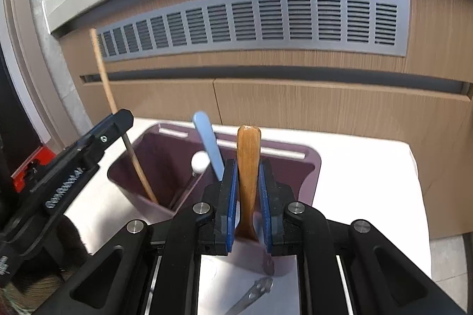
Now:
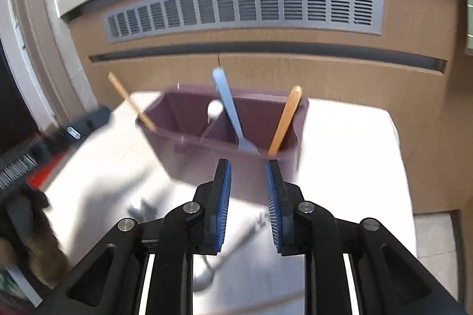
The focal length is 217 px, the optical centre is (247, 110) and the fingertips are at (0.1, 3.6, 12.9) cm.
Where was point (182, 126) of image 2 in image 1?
[167, 176]
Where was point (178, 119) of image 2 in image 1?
[162, 163]
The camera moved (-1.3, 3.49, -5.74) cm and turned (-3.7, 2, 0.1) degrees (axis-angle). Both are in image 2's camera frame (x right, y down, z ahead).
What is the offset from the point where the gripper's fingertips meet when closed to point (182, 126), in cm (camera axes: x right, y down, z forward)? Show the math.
Match in image 1: (167, 176)
Lens distortion: too large to triangulate
Estimated depth: about 31.1 cm
Right of the camera: about -9.7 cm
Down from the camera: about 2.4 cm
From the fingertips = (right, down, depth) - fingertips = (-9.7, 2.4, 31.1) - (0.1, 3.6, 12.9) = (-9.8, -1.2, 18.2) cm
Would closing now pinch that exact spot? no
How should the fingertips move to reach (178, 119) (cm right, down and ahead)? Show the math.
Match in image 1: (162, 163)
Lens distortion: too large to triangulate
Estimated depth: about 30.3 cm
Right of the camera: about -10.0 cm
Down from the camera: about 1.3 cm
From the fingertips = (right, down, depth) - fingertips = (-10.0, 1.3, 30.3) - (0.1, 3.6, 12.9) = (-10.1, -2.3, 17.4) cm
Would closing now pinch that exact spot? no
